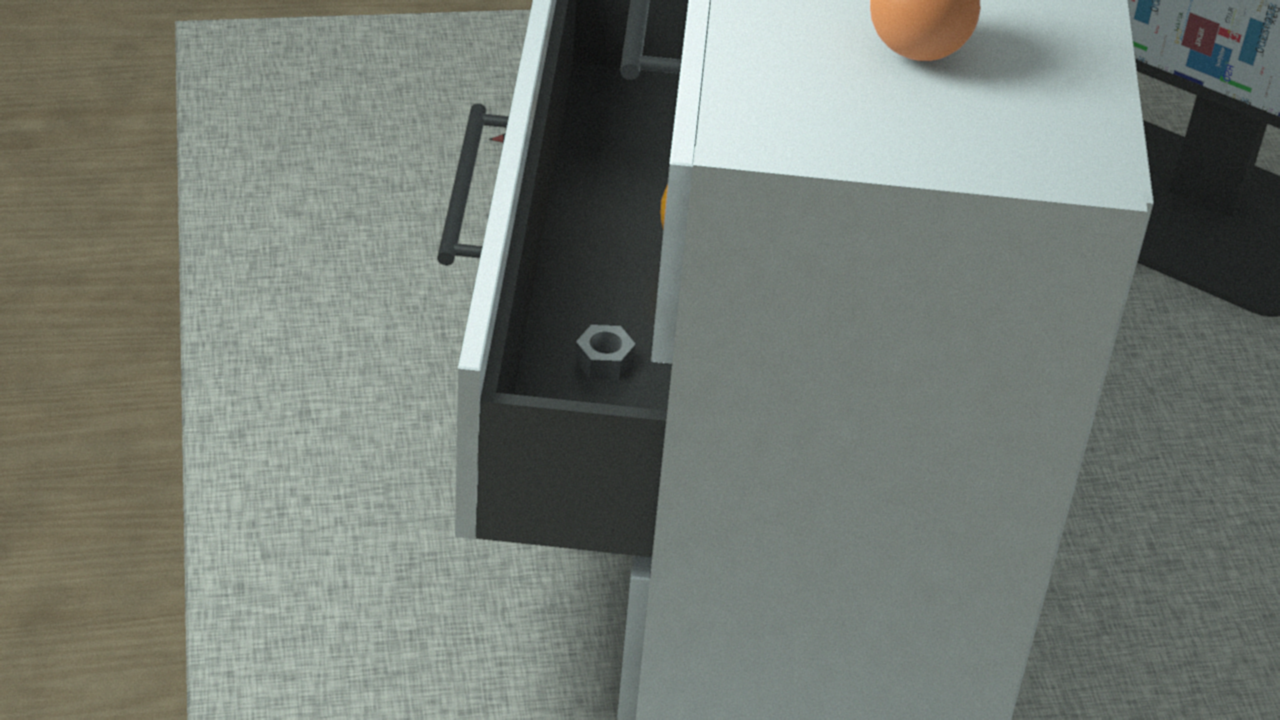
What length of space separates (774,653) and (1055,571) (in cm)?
31.3

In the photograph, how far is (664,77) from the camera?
67.71 inches

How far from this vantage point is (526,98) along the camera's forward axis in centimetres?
146.5

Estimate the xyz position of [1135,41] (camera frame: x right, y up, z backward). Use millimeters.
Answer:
(390, 250, -1852)

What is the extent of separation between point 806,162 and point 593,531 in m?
0.307

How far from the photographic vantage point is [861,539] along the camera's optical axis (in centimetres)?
131.6

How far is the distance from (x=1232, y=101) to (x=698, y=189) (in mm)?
811

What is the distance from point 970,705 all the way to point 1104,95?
394mm

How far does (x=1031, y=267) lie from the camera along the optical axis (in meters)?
1.174

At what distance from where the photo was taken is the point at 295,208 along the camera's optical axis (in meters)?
1.852

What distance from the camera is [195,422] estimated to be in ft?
5.483

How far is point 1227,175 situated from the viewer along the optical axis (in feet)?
6.189

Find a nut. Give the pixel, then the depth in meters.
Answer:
(607, 343), 1.494 meters

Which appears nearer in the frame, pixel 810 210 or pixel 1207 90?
pixel 810 210

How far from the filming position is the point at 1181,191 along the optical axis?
6.299 feet

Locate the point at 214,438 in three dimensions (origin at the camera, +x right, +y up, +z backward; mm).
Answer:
(-300, -55, -1661)

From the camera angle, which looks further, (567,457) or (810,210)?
(567,457)

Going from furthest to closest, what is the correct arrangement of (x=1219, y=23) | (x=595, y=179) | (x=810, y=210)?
(x=1219, y=23)
(x=595, y=179)
(x=810, y=210)
